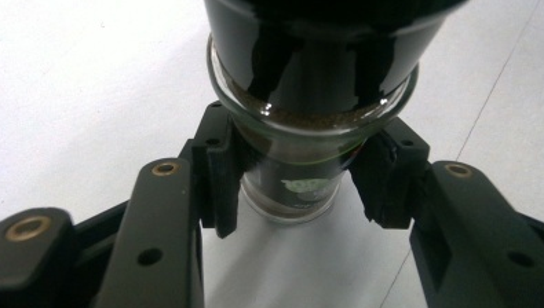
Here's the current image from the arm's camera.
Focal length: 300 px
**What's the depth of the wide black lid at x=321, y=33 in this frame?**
3.0cm

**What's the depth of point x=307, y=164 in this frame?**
6.1cm

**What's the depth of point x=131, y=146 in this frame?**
13.5cm

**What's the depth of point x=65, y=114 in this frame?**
14.2cm

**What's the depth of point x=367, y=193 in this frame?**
7.3cm

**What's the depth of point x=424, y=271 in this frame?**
5.5cm

